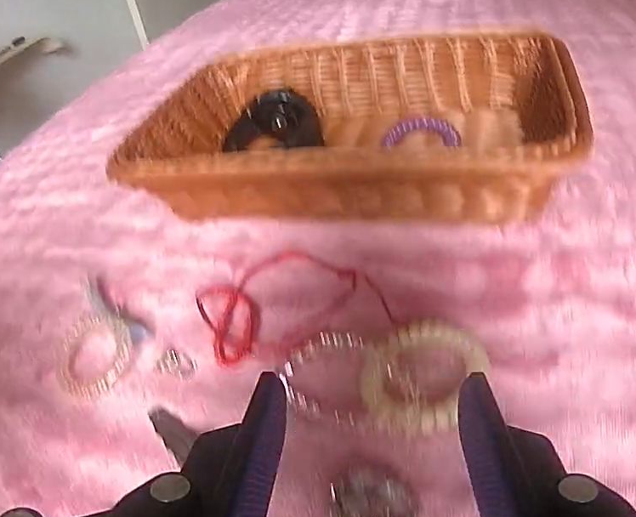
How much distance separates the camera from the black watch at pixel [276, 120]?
34.3 centimetres

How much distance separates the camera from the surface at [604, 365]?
19.4 centimetres

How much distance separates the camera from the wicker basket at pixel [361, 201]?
28.6 centimetres

